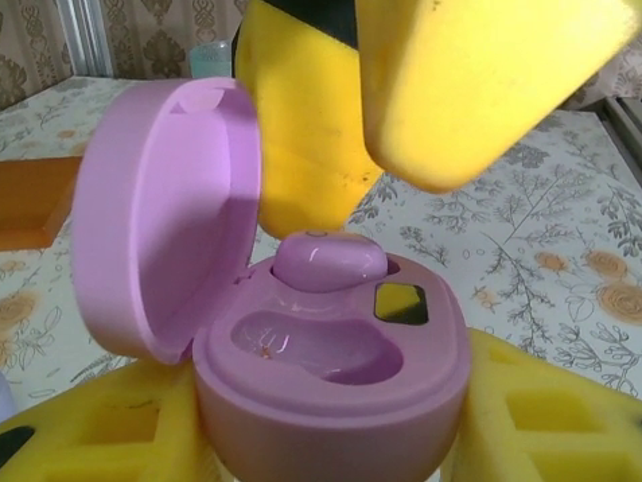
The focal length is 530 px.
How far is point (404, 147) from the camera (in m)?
0.07
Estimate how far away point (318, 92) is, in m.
0.13
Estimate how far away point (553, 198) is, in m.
0.45
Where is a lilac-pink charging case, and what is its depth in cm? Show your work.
Location: (326, 397)
Opposite edges: (92, 140), (434, 470)
Size in pixels = √((434 - 92)² + (470 - 140)²) = 475 px
Real size ≈ 5.8 cm
Depth = focal length × real size / size in pixels = 530 × 5.8 / 475 = 6.5 cm
